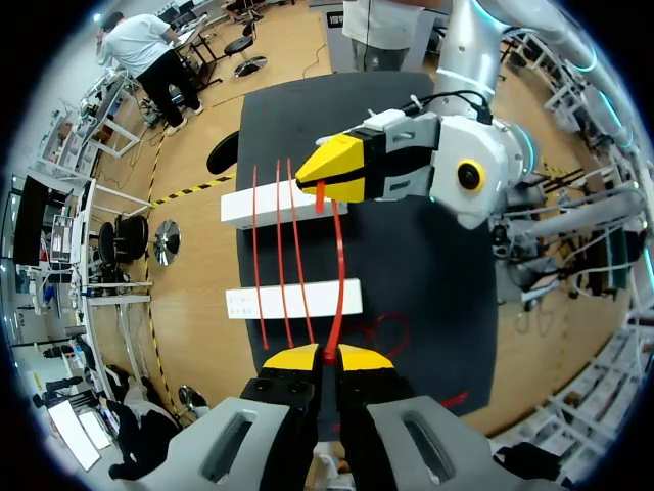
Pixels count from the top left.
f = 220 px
Input: Please report the distance between the lens and the spot at (184, 336).
Output: 52.7 in
Input: Which has the larger depth value, the spot at (178, 172) or the spot at (357, 124)?
Output: the spot at (178, 172)
Input: Could you check which is nearer to the camera, the spot at (370, 151) or the spot at (353, 229)?
Output: the spot at (370, 151)
Input: How far does the camera sit from the spot at (180, 310)?
Output: 53.4 in
Input: How far back from the lens is the spot at (463, 373)?
Output: 18.0 in
Input: Kindly provide the distance between the spot at (463, 373) and the spot at (370, 151).
Output: 24.5 in
